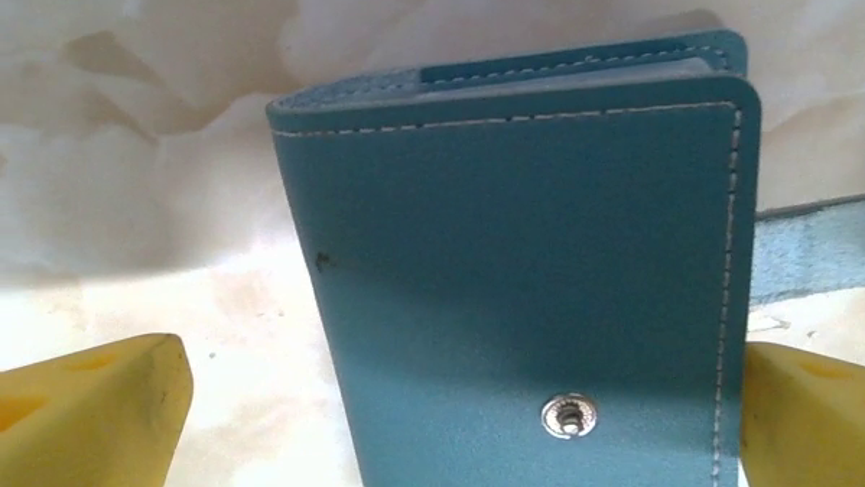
Work out how far the gripper fingertips are from the card holder located at (x=524, y=227).
=> 30 mm.
